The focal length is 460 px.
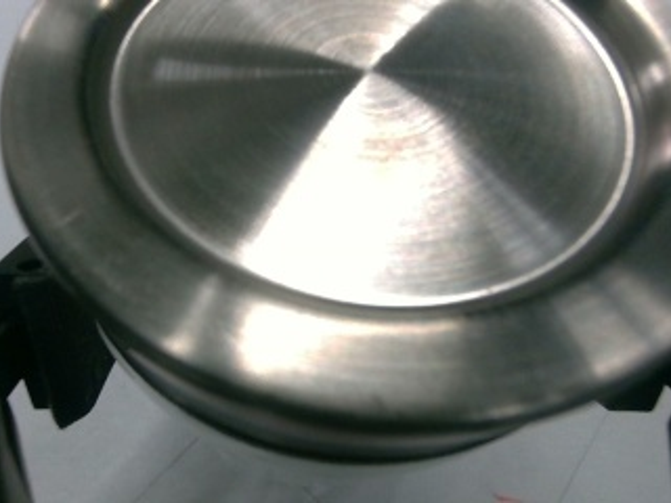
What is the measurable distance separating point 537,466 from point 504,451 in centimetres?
1.1

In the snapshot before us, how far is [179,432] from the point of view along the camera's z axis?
0.453 ft

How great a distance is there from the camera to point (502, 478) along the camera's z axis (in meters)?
0.143

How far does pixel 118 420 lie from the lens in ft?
0.450

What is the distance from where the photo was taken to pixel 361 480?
13.9 centimetres

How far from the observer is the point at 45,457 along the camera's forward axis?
12.9cm

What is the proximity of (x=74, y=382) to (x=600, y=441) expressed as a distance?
155mm

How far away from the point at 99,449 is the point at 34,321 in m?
0.078

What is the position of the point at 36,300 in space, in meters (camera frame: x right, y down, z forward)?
(-0.052, 0.009, 0.074)

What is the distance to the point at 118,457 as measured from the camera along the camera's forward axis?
132 mm

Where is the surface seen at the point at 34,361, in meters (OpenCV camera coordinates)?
(-0.056, 0.020, 0.079)

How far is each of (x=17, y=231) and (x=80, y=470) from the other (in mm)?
95

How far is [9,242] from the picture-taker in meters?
0.163

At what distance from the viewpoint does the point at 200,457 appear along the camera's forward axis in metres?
0.135

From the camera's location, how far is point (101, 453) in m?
0.132

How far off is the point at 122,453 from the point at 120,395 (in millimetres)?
18

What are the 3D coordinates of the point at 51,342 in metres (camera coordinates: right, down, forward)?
(-0.051, 0.017, 0.078)
